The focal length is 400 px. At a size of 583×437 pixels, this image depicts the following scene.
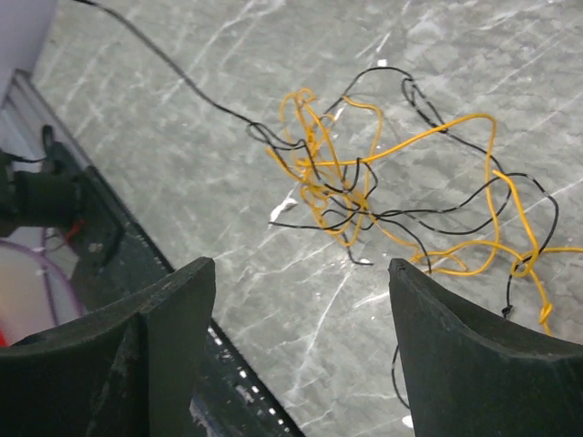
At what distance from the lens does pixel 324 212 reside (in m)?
0.298

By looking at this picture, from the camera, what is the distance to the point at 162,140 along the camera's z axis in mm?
417

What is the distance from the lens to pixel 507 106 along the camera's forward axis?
0.228m

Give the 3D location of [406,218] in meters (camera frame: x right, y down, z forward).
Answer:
(0.077, 0.000, 0.261)

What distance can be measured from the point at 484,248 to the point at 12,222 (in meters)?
0.439

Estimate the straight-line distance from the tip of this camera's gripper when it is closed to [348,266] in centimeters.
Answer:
14.1

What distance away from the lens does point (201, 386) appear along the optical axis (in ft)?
1.172

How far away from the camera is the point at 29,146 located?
0.587 metres

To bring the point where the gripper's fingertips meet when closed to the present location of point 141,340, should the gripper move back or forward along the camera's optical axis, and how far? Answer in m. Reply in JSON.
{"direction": "back", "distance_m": 0.060}

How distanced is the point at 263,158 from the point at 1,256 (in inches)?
20.27

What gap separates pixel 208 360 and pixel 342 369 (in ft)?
0.438

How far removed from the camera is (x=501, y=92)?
0.231 m

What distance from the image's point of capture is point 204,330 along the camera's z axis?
0.438ft

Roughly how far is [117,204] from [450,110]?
366 mm

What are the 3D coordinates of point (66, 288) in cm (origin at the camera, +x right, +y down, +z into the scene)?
(-27.0, 8.4, 49.0)

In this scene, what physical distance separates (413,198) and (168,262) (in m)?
0.253

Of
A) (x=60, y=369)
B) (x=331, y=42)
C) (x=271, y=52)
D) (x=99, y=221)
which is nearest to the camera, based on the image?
(x=60, y=369)

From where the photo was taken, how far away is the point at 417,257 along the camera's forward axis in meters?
0.255

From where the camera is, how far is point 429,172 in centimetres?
25.4

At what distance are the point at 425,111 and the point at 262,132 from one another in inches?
5.49

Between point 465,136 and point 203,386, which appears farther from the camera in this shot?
point 203,386

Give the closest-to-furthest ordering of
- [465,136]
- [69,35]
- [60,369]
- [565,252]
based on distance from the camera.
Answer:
[60,369], [565,252], [465,136], [69,35]

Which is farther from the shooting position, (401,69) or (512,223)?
(401,69)

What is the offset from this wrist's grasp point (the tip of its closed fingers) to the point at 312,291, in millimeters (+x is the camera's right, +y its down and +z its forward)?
(13, 38, 151)

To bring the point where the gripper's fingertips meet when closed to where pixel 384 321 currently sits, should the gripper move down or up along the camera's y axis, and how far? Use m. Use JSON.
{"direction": "down", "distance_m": 0.052}

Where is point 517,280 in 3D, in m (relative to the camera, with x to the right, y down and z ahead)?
(0.131, 0.036, 0.220)
